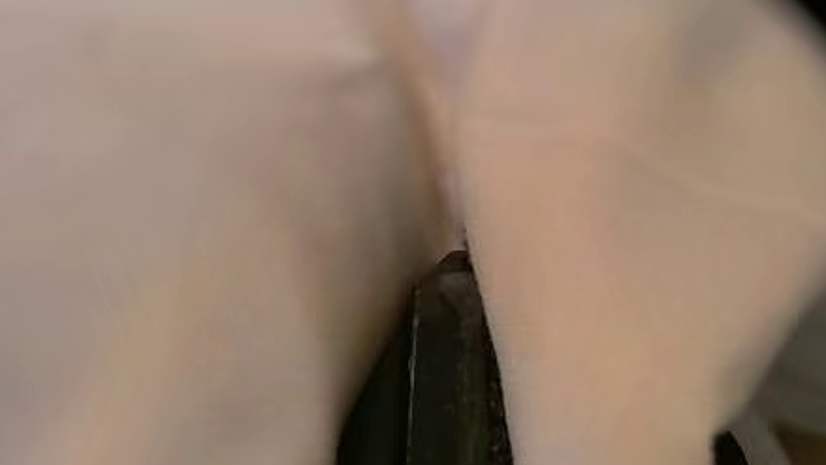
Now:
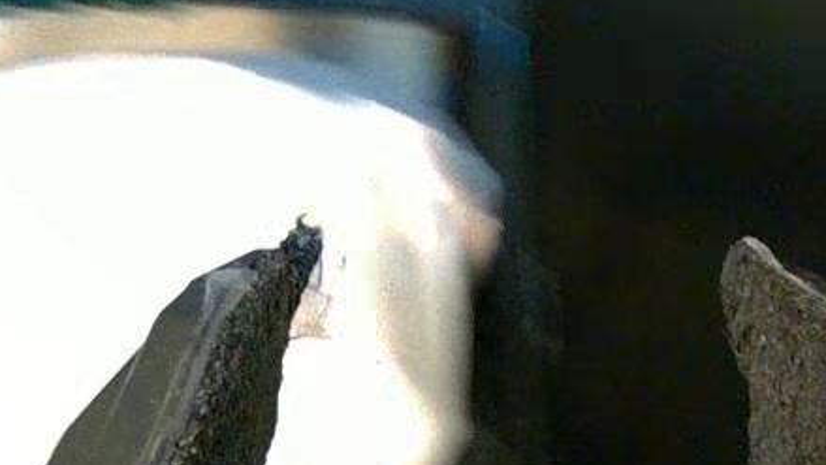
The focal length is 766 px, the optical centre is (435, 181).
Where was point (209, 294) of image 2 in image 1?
on the gripper
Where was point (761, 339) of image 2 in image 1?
on the gripper
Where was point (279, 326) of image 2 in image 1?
on the gripper
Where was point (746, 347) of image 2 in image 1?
on the gripper
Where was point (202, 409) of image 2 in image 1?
on the gripper
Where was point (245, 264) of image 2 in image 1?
on the gripper
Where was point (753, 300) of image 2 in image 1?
on the gripper
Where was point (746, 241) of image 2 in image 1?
on the gripper
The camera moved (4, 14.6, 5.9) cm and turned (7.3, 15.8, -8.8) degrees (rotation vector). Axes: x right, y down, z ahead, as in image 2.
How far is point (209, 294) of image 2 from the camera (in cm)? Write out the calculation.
In image 1: it moves with the camera, so can't triangulate
Depth by eye ≈ 8.9 cm
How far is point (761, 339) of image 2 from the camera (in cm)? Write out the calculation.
In image 1: it moves with the camera, so can't triangulate
Depth by eye ≈ 10.0 cm
